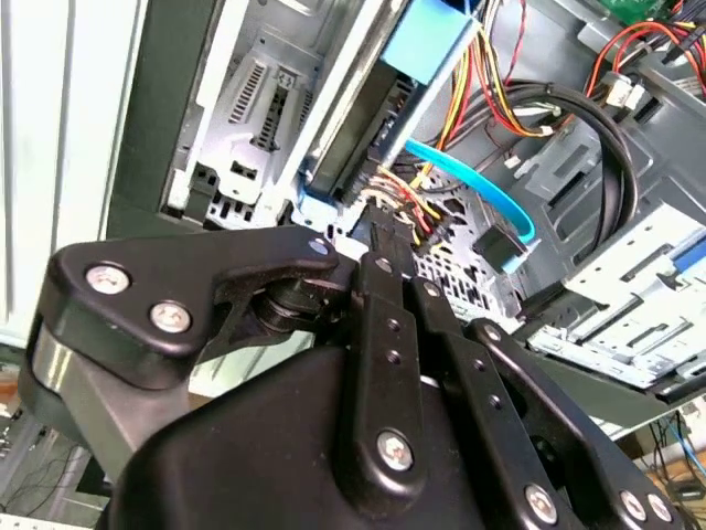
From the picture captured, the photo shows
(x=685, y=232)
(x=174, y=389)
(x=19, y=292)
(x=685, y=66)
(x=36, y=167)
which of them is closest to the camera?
(x=174, y=389)

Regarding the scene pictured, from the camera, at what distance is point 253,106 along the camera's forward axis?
24.4 cm

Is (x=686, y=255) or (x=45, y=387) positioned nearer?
(x=45, y=387)

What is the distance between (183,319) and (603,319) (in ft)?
0.815

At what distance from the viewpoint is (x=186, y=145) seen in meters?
0.170

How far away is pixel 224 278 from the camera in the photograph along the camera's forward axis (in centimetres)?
8.5

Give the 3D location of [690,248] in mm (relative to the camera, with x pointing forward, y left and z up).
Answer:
(210, -165, 7)

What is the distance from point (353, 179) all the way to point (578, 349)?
0.172 metres

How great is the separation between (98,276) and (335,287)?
0.056 m

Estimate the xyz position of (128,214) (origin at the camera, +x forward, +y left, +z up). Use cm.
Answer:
(18.6, 9.5, 2.0)

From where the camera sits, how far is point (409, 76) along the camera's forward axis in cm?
16.8

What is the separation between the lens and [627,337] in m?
0.258

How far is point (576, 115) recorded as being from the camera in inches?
10.21

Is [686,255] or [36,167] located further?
[36,167]

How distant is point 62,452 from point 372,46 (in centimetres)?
256.8

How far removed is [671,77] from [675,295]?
5.57 inches

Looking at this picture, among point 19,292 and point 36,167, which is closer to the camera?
point 36,167

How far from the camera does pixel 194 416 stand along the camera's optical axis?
0.203 feet

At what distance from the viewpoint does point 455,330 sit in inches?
4.46

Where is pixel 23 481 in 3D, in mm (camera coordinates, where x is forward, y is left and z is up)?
(1920, 1456, -974)

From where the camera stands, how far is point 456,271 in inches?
10.57

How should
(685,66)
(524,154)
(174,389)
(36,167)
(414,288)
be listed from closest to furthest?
(174,389) < (414,288) < (685,66) < (524,154) < (36,167)

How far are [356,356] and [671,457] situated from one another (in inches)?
52.14
